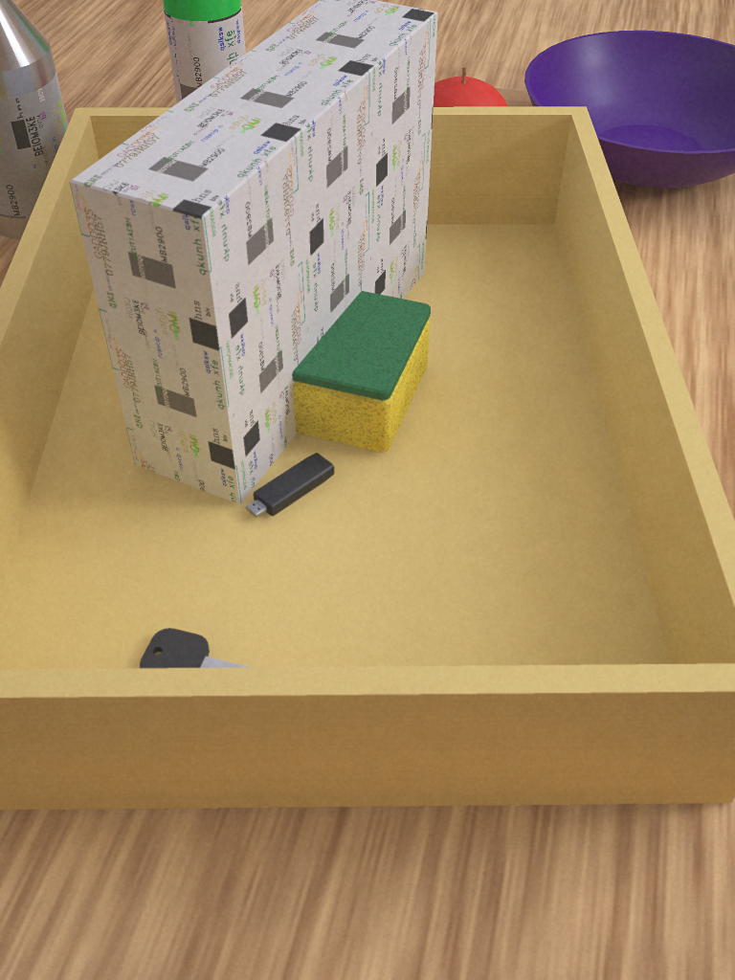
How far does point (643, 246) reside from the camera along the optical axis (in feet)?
2.044

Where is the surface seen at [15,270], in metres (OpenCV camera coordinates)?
(-0.165, -0.103, 0.470)

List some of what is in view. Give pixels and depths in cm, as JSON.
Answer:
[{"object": "bowl", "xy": [647, 101], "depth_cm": 73.3}]

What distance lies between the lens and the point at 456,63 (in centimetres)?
80.7

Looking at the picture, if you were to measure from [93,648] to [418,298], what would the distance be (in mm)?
282

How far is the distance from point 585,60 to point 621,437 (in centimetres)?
38.0

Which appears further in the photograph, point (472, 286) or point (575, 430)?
point (472, 286)

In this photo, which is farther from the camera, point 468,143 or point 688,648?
point 468,143

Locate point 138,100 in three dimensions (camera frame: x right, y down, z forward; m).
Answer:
(-0.175, -0.297, 0.761)

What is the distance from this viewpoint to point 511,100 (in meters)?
0.761

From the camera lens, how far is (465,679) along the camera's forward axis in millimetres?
314

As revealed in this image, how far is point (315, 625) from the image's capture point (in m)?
0.417

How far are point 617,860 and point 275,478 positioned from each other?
0.726ft

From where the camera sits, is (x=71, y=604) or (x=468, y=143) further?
(x=468, y=143)

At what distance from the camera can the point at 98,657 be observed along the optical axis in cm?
40.5

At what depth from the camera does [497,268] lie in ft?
1.965

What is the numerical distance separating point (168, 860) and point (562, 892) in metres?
0.137

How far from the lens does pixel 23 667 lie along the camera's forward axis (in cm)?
40.2
